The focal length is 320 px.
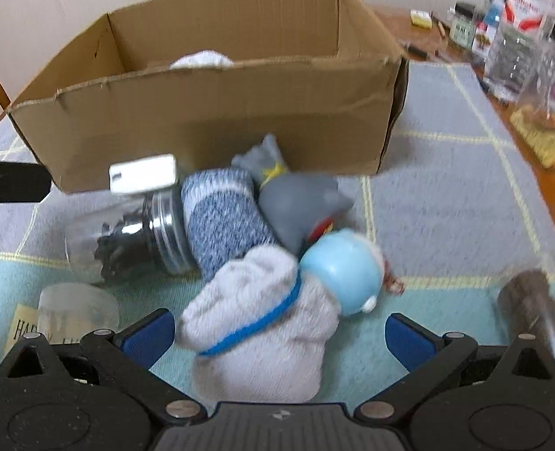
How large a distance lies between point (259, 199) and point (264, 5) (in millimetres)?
263

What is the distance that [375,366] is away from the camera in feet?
0.56

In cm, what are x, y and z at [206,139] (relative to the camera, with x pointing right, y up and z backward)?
(-4.8, 5.9, -21.7)

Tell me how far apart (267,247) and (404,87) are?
137 millimetres

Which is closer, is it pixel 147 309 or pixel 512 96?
pixel 147 309

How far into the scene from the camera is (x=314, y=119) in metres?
0.20

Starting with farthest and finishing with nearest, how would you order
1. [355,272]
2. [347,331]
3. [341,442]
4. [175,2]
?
1. [175,2]
2. [347,331]
3. [355,272]
4. [341,442]

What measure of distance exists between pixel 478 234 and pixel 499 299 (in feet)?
0.20

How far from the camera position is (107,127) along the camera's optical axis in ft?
0.66

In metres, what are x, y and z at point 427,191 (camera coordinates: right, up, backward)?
(0.119, 0.027, -0.242)

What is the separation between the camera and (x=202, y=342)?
0.13 meters

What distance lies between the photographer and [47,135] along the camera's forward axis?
204mm

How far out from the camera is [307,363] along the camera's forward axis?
0.449 ft

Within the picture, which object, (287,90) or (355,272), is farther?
(287,90)

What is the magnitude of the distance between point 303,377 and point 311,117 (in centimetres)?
15.3

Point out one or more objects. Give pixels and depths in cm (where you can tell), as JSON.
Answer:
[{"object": "glass jar", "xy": [129, 236]}, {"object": "open cardboard box", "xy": [213, 112], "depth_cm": 19.7}, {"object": "blue-grey sock roll", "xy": [222, 218], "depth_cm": 17.0}, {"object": "grey toy", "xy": [297, 205], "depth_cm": 19.4}, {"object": "blue band", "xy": [257, 324]}, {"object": "light blue toy", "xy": [345, 271], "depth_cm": 16.3}]

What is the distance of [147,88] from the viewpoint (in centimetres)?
17.8

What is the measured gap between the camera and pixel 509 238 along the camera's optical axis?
211 millimetres
